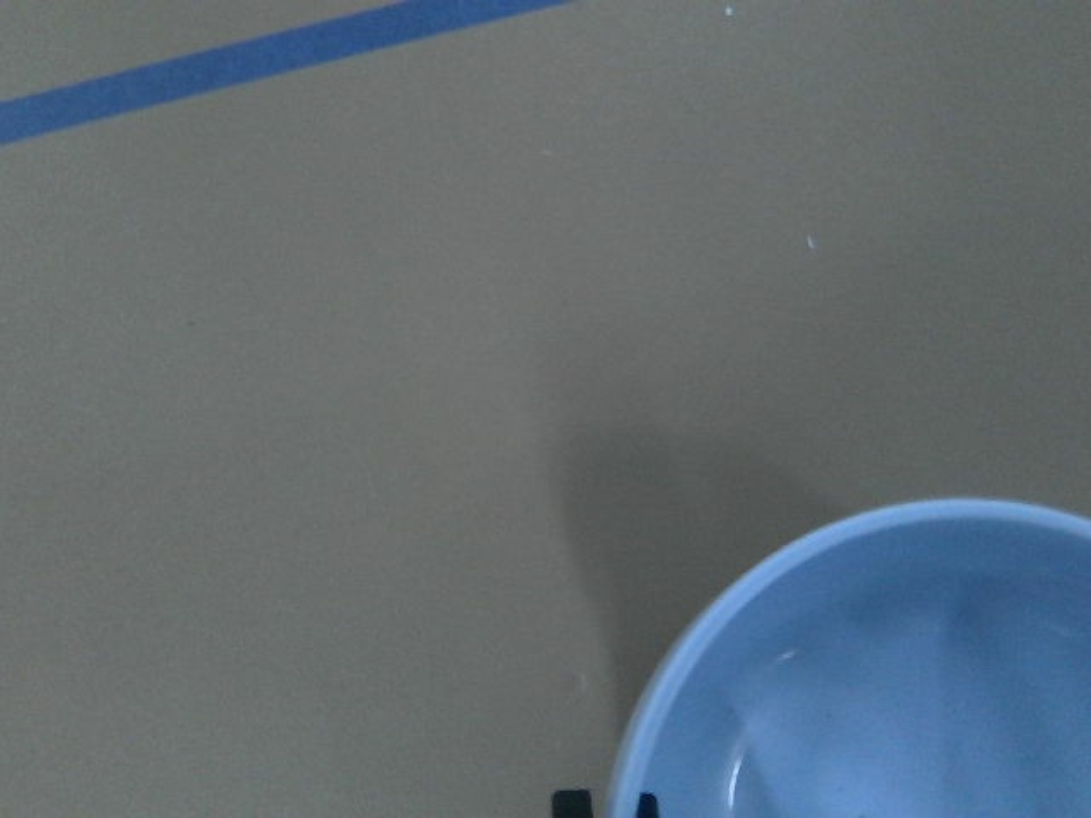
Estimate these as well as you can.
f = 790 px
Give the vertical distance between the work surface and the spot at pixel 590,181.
0.0 cm
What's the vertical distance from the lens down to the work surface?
18.8 cm
